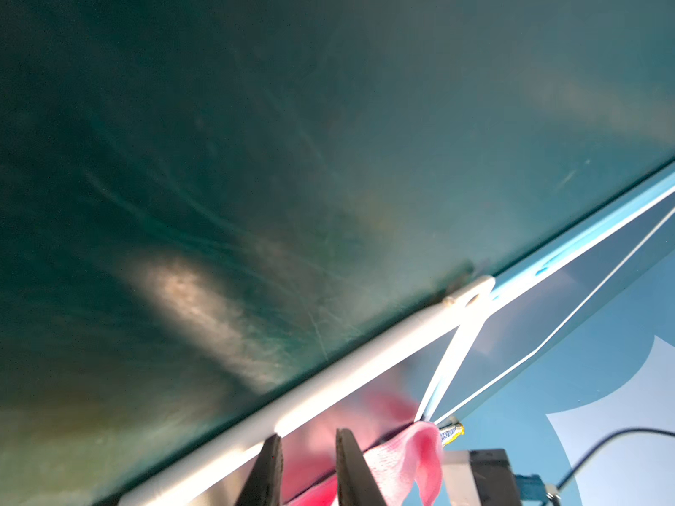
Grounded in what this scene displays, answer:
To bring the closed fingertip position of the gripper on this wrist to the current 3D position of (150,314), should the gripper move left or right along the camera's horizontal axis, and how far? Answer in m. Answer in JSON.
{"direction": "left", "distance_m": 0.023}

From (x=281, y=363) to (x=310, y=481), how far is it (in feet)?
0.50

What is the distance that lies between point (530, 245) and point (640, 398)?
61.3 centimetres

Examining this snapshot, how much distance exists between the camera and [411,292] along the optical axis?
0.09 m

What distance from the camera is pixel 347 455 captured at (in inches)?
3.02

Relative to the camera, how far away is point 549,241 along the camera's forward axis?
0.12m

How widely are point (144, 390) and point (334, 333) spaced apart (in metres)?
0.05

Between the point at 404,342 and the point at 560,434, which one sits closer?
the point at 404,342

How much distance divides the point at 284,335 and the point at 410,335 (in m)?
0.05

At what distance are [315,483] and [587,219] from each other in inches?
8.33

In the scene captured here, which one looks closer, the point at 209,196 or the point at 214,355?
the point at 209,196

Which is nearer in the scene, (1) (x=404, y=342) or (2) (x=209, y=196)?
(2) (x=209, y=196)

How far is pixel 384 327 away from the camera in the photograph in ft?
0.32

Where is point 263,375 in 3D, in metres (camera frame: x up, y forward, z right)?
(-0.033, 0.078, -0.021)

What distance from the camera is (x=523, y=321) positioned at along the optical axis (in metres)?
0.20

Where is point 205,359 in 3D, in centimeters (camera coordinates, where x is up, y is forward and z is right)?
(-2.3, 6.1, -3.0)

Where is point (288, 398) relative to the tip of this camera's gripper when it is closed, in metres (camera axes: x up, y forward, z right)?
(0.010, -0.005, -0.007)

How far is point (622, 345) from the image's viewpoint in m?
0.52

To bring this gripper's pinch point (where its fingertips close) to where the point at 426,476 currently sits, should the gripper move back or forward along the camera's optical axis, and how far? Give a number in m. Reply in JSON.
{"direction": "forward", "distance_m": 0.133}

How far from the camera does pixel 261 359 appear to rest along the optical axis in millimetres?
73

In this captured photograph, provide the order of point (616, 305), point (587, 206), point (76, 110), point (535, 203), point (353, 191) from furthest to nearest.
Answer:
point (616, 305) → point (587, 206) → point (535, 203) → point (353, 191) → point (76, 110)

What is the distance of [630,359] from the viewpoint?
514 mm

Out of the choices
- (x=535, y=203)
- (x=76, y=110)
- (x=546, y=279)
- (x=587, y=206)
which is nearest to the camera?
(x=76, y=110)

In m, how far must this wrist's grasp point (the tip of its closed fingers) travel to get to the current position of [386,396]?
0.06

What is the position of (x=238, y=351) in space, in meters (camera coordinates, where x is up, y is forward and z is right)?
(-0.022, 0.065, -0.024)

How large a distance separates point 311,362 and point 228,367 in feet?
0.09

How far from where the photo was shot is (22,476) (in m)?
0.05
